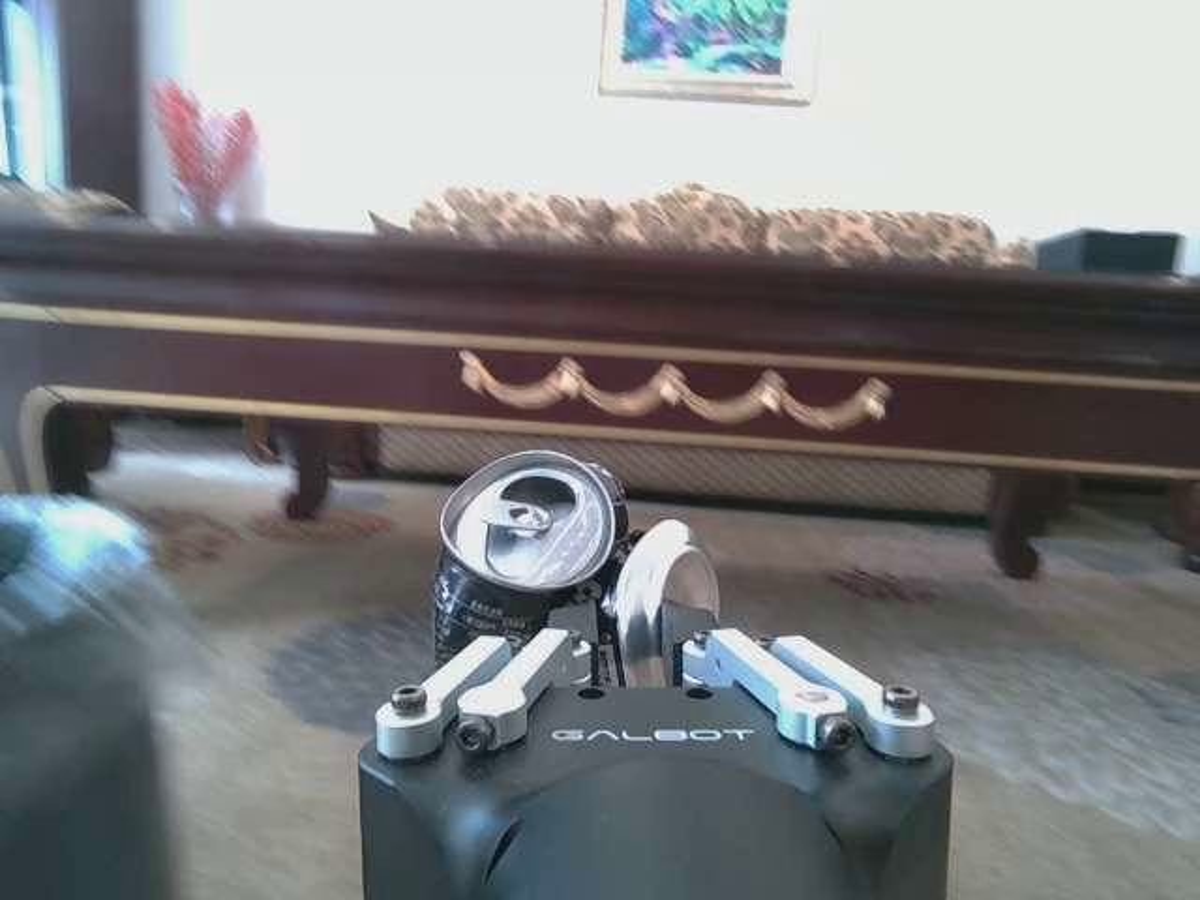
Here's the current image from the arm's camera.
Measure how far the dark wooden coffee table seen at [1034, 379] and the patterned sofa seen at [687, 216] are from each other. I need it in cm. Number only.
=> 188.8
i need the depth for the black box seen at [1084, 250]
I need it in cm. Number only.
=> 91.2
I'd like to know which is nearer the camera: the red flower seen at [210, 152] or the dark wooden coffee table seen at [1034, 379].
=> dark wooden coffee table
